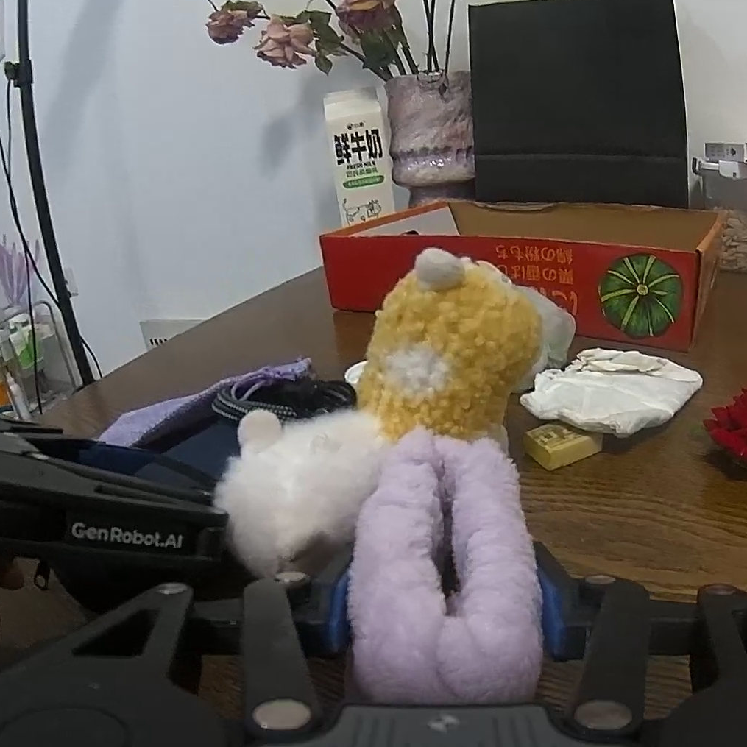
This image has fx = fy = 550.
Of the white plush at pixel (294, 491) and the yellow plush at pixel (458, 335), how many sit further right in the photo than the yellow plush at pixel (458, 335): one or none?
a: one
b: none
Answer: b
Cropping steadily from the right border, which object starts losing pixels first: the small yellow block at pixel (552, 444) or the white plush at pixel (294, 491)?
a: the white plush
b: the small yellow block
Answer: b
